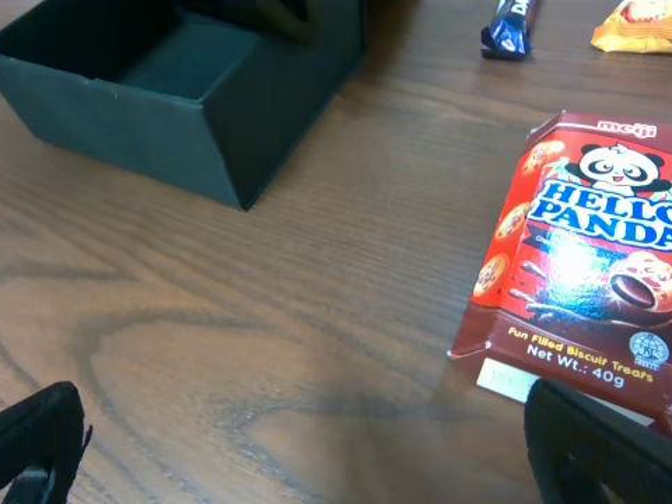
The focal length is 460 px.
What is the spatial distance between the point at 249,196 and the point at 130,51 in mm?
216

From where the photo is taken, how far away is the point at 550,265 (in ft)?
0.603

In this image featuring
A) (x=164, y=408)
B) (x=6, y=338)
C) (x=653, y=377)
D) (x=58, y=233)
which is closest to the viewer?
(x=653, y=377)

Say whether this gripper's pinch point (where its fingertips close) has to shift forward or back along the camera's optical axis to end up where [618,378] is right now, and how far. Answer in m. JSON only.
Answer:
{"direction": "forward", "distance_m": 0.066}

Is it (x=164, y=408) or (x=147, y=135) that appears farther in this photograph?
(x=147, y=135)

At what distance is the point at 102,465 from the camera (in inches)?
7.63

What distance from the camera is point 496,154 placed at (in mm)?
279

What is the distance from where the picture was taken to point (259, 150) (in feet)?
0.874

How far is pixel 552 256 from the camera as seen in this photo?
186 mm

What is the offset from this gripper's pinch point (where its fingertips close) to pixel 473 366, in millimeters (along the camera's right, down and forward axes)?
(63, 11, 93)

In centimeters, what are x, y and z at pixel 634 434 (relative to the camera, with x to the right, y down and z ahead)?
(4.7, 2.9, 7.5)

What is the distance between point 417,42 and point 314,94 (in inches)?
4.39

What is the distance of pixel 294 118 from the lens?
29.0 cm

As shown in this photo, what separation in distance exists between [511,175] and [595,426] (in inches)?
8.33

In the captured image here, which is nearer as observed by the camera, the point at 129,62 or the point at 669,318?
the point at 669,318

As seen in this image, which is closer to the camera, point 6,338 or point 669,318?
point 669,318

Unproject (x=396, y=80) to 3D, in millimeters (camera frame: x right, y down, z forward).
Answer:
(43, -124, 332)

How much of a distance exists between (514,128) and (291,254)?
16.1cm

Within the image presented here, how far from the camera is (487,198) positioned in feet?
0.856

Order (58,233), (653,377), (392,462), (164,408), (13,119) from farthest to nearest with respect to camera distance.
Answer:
(13,119), (58,233), (164,408), (392,462), (653,377)

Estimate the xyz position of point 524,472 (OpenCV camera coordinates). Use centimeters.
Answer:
(7.2, 8.5, 18.1)

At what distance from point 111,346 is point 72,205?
0.395ft

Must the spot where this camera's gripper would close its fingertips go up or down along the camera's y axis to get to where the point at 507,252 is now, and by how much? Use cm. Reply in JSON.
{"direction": "up", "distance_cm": 3.4}

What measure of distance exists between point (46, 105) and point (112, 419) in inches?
8.27

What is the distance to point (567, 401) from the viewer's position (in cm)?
8.6

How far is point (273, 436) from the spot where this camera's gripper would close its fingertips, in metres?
0.113

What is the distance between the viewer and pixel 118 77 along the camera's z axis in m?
0.373
